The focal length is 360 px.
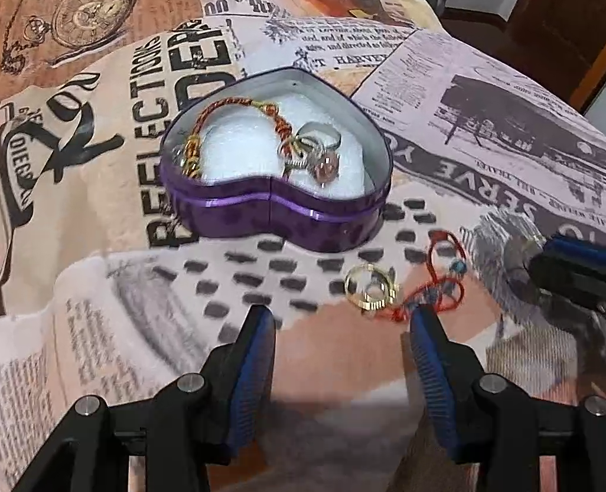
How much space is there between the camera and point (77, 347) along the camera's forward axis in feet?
0.372

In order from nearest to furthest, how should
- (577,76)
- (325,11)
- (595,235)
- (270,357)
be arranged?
(270,357)
(595,235)
(325,11)
(577,76)

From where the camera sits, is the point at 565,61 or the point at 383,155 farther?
the point at 565,61

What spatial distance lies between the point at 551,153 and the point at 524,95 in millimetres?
67

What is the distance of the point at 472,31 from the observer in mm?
1573

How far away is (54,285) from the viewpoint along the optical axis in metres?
0.129

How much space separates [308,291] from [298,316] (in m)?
0.013

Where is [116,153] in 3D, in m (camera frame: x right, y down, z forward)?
(-0.101, -0.048, 0.172)

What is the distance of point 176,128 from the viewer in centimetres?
14.9

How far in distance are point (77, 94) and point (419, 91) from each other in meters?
0.269

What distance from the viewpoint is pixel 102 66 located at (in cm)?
25.7

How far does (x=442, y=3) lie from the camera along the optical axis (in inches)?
47.44

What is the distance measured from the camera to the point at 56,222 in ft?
0.493

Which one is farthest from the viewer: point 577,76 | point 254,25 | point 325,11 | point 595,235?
point 577,76

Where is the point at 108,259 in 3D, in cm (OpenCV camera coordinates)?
(-8.1, 0.7, 13.5)

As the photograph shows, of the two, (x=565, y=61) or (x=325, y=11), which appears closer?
(x=325, y=11)

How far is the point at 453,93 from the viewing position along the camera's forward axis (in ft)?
0.777

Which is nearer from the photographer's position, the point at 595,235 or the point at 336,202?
the point at 336,202

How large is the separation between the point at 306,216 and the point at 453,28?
6.475 feet

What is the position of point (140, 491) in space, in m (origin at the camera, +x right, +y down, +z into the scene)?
(-0.056, 0.081, 0.090)

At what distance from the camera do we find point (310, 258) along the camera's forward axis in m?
0.157

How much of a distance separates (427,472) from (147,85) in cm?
24.5

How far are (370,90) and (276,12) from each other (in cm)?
24.2
